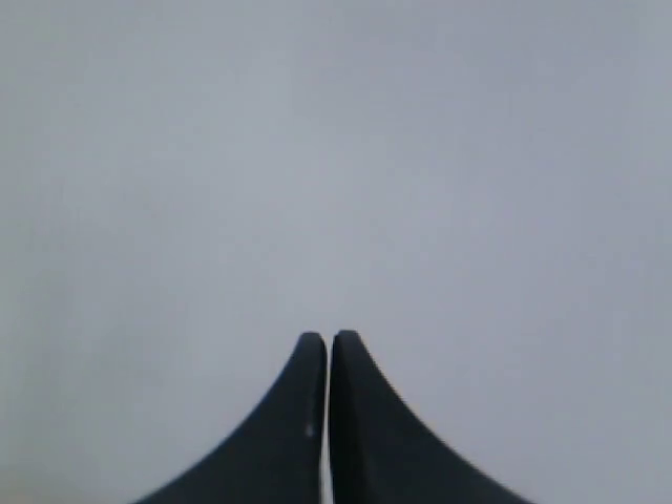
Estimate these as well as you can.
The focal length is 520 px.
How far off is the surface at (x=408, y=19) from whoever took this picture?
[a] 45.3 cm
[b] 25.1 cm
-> a
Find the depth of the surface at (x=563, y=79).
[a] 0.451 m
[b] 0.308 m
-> a
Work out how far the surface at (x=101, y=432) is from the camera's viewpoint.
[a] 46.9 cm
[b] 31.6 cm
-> a
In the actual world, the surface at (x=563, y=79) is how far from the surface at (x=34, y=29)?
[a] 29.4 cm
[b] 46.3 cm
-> b
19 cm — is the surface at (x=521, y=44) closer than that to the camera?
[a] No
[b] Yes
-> a
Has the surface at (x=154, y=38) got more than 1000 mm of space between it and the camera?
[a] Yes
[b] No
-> b
